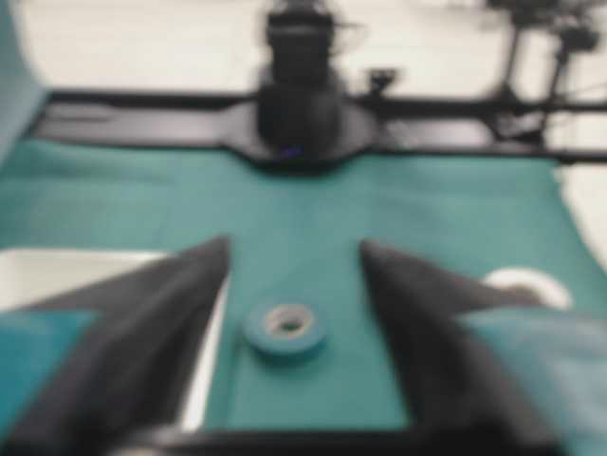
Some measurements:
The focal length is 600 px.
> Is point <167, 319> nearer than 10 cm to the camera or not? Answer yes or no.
No
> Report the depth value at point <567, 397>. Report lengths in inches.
About 3.5 in.
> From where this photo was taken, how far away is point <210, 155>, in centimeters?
Its depth is about 81.9 cm.
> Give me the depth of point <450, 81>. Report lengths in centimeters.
Estimated at 259.4 cm.
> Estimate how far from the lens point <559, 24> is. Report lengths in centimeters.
I'd estimate 81.1 cm.
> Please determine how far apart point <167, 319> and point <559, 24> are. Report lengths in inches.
Estimated: 32.6 in.
